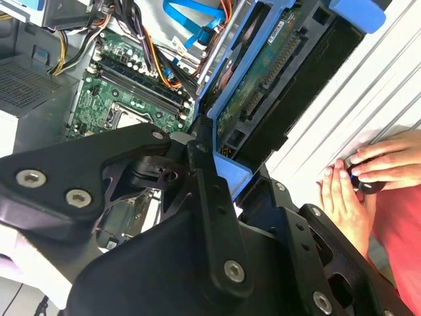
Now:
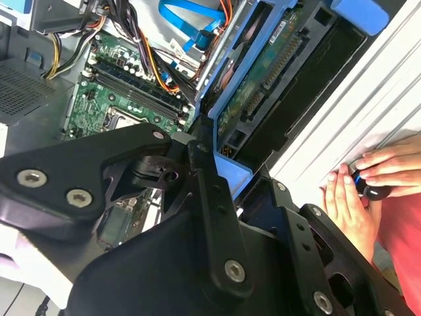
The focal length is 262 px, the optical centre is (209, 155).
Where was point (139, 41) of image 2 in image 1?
[142, 38]
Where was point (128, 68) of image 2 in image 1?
[132, 65]
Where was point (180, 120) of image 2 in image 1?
[181, 115]
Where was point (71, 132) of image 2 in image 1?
[75, 127]
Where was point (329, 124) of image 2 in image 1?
[325, 120]
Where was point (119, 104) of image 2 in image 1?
[122, 100]
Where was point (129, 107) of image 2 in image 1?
[132, 103]
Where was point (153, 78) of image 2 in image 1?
[156, 74]
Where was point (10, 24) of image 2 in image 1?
[24, 20]
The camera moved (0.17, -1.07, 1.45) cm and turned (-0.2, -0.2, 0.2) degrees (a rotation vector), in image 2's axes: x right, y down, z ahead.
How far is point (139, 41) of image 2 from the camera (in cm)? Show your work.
In image 1: (142, 38)
Lens distortion: small
Corrected for the turn = (142, 38) rotated by (0.2, 0.2, -0.2) degrees = (142, 37)
Parallax in y = 37 − 41 = -4 px, too small to triangulate
Depth ≈ 30.1 cm
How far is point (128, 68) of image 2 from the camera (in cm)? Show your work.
In image 1: (132, 65)
Lens distortion: small
Corrected for the turn = (132, 65) rotated by (0.2, 0.2, -0.2) degrees = (133, 64)
Parallax in x = 133 − 128 = 5 px, too small to triangulate
Depth ≈ 37.0 cm
